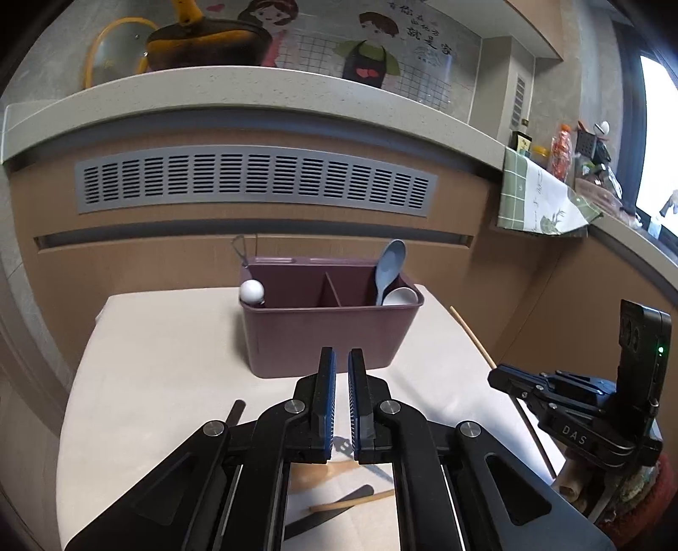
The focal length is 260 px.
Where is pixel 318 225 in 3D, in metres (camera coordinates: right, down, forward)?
(-0.034, -0.095, 0.397)

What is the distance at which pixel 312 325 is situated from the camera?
0.241m

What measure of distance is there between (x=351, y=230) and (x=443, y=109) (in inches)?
34.97

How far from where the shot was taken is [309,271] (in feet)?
0.965

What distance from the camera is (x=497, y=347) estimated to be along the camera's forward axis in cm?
86.1

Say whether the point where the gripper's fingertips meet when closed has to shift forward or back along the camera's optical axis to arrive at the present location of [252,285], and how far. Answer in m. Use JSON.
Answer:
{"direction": "forward", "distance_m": 0.084}

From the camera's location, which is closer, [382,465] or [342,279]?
[382,465]

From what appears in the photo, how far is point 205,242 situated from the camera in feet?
1.131

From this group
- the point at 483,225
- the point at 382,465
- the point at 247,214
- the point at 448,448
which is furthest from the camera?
the point at 483,225

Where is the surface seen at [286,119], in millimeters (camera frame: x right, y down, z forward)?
(-71, -220, 289)

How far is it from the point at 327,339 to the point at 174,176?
0.948 feet

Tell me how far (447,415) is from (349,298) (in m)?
0.191

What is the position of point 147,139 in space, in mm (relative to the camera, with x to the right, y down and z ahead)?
(-253, -193, 231)

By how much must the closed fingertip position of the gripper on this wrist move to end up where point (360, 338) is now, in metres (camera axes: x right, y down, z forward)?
(0.022, 0.020, 0.140)

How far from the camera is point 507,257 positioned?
1.960 feet

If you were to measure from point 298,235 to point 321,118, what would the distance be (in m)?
0.180

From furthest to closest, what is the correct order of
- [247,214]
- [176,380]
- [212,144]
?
[247,214] > [212,144] > [176,380]

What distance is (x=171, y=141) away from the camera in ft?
0.814

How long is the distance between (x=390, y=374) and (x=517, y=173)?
1.535ft

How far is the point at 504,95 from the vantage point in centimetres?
68.8

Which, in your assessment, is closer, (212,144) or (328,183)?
(212,144)

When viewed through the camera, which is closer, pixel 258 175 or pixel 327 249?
pixel 258 175

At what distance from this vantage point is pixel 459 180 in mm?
422

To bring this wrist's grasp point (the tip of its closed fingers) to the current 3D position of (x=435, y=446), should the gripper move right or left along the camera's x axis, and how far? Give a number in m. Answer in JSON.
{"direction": "right", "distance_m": 0.030}

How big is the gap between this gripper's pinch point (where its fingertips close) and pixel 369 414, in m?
0.052

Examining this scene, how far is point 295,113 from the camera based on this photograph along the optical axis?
0.288m

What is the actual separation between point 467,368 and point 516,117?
109.9 cm
